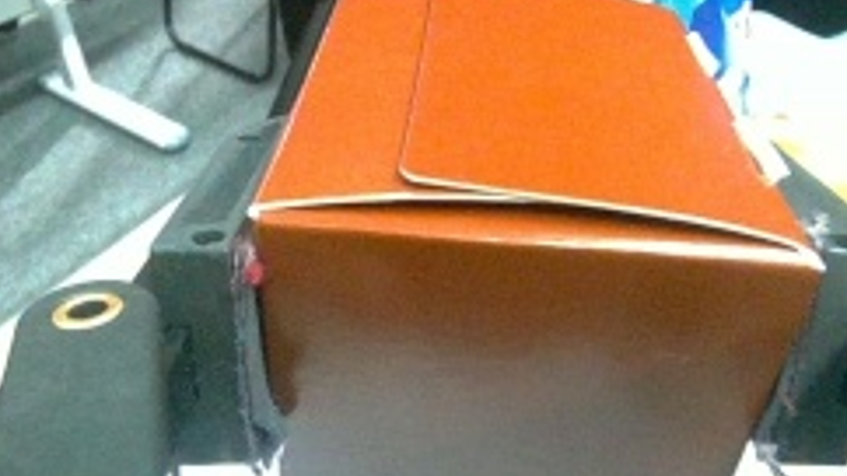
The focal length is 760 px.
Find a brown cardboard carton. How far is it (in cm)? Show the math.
Pixel: (540, 260)
Endpoints: (268, 276), (817, 269)
Span in the image = √((817 - 268)² + (276 - 269)²) = 549 px
True span ≈ 5.3 cm
Depth = focal length · true span / span in the image = 760 · 5.3 / 549 = 7.3 cm
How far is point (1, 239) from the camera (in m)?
1.43
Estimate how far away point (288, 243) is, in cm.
7.4
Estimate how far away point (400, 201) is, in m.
0.08
